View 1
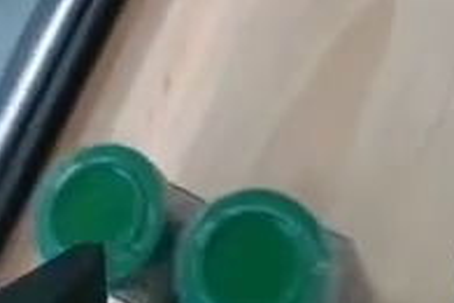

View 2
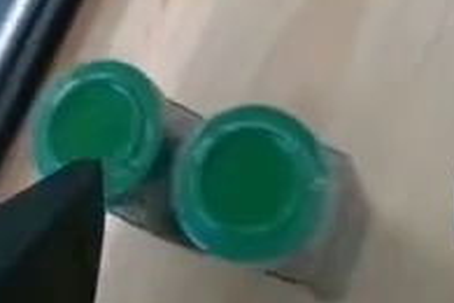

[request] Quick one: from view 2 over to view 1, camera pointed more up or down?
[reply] up
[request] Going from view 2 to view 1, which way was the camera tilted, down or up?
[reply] up
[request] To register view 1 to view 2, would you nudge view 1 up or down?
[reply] up
